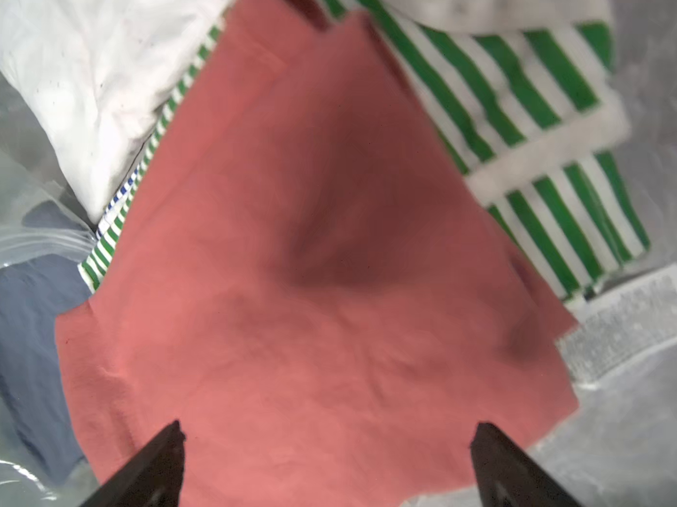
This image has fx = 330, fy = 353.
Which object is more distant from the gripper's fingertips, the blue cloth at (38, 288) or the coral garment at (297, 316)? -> blue cloth
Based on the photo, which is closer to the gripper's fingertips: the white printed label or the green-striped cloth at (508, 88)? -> green-striped cloth
